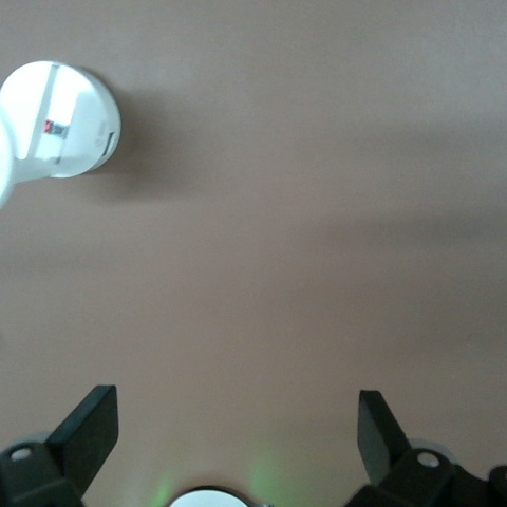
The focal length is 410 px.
Q: Find the gripper-frame vertical offset from the pointing axis to the lamp at 51,126. Reply in plain English.
A: Just 7.1 inches up.
Q: How far does the hand have to reach forward to get level with the lamp at 51,126? Reply in plain English.
A: About 11.4 inches along the axis.
Q: Does the lamp at 51,126 appear on the left or right relative to the tool tip? Reply in plain English.
A: Pretty sure it's left.
